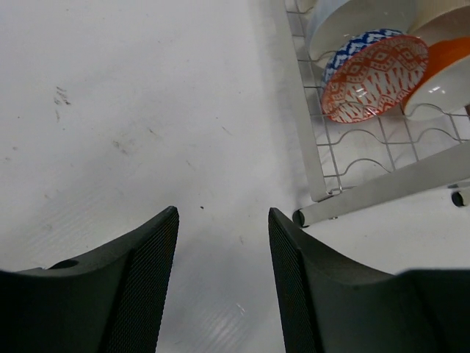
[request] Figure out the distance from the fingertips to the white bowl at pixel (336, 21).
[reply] 28.2 centimetres
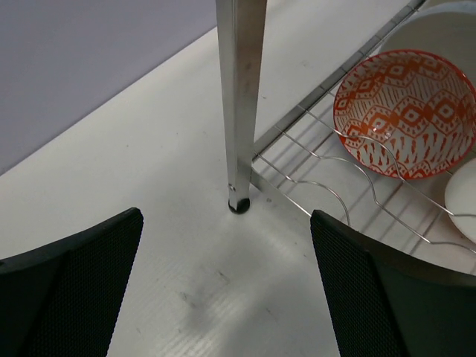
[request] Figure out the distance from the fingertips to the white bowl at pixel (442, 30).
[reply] 28.2 centimetres
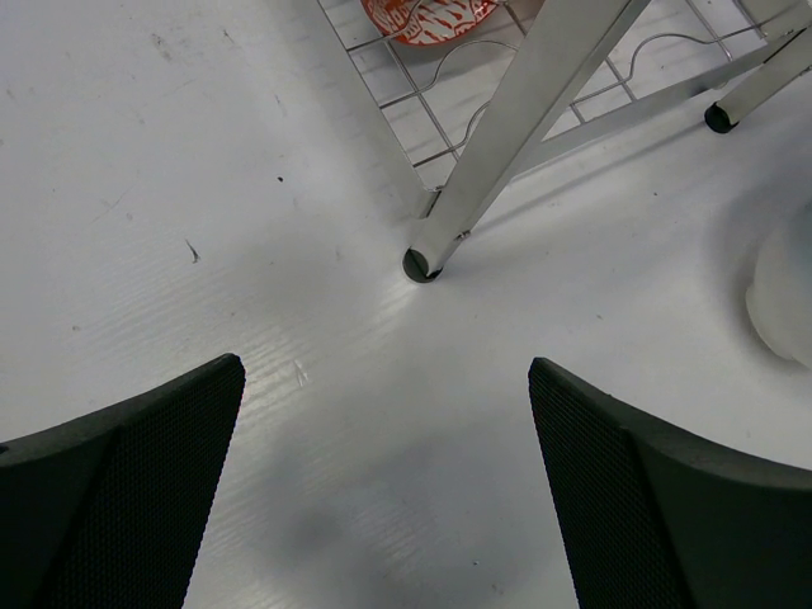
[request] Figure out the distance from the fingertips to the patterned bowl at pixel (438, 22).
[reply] 23.8 centimetres
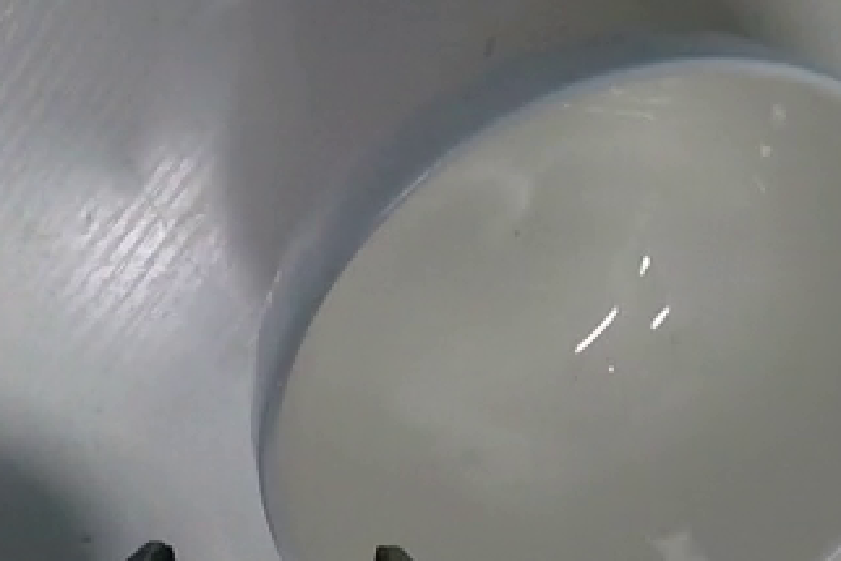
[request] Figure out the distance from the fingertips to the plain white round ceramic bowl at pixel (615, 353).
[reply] 10.8 centimetres
